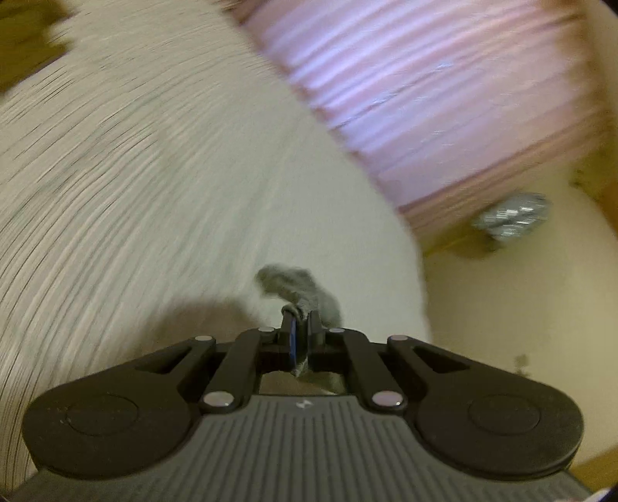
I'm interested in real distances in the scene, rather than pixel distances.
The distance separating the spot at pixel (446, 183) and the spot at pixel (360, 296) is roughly 1461 mm.
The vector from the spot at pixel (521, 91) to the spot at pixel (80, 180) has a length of 2225 mm.
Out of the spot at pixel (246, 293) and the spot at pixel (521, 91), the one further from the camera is the spot at pixel (521, 91).
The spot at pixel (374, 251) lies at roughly 1119 mm from the camera.
